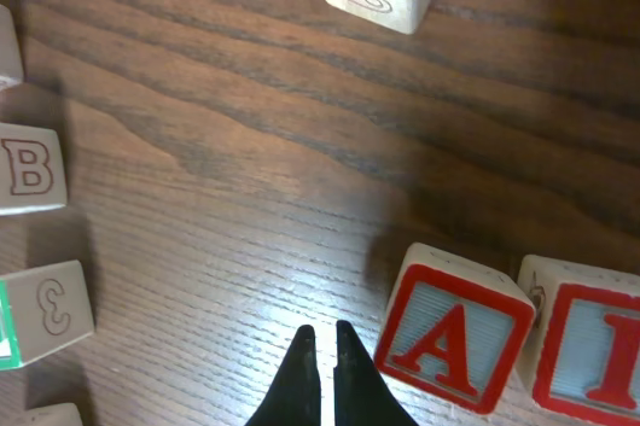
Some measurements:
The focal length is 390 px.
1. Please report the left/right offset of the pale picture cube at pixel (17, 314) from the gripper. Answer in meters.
left by 0.098
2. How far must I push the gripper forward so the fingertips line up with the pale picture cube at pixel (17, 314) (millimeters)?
29
